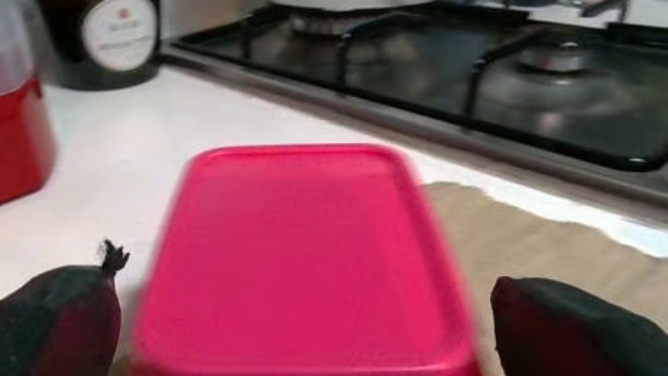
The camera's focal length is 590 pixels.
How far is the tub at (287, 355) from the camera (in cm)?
10.7
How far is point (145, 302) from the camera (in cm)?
12.0
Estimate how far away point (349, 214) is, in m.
0.14
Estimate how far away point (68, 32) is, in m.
0.42
